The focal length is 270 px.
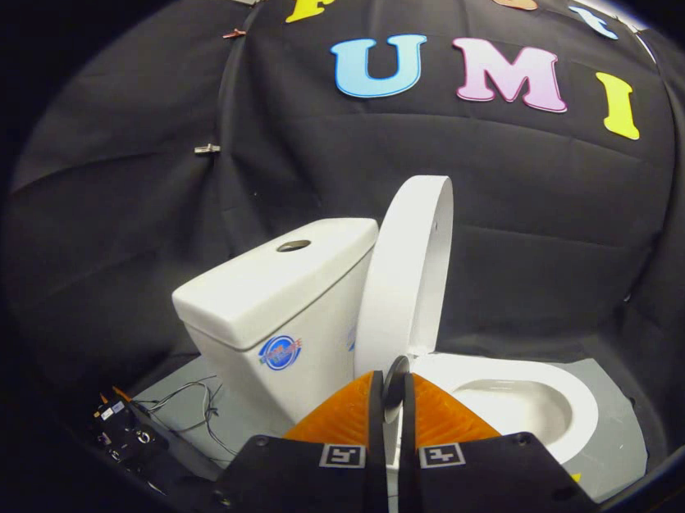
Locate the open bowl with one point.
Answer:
(518, 405)

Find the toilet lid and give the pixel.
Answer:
(405, 274)

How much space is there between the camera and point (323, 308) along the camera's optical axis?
318 mm

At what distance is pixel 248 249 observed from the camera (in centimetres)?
112.0

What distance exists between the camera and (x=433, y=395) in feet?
0.355

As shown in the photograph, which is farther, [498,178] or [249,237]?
[249,237]

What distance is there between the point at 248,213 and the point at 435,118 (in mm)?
798

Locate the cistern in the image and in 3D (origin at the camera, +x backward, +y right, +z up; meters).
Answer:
[280,302], at (-0.258, -0.062, -0.051)

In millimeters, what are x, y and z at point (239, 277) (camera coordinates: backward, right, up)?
(-288, -118, -26)

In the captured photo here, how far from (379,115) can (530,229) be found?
60.3 centimetres

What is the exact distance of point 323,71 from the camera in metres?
0.712

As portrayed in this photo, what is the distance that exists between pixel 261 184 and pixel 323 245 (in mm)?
743

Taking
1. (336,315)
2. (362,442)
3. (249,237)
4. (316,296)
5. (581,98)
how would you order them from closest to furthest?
(362,442)
(316,296)
(336,315)
(581,98)
(249,237)

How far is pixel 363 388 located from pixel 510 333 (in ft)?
3.074

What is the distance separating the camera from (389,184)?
30.47 inches

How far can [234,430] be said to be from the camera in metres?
0.543

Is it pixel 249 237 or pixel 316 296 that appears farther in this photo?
pixel 249 237

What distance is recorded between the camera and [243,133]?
913 mm

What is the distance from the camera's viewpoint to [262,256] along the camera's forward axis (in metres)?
0.339

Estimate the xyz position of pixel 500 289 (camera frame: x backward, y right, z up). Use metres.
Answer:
(-0.755, 0.507, -0.123)
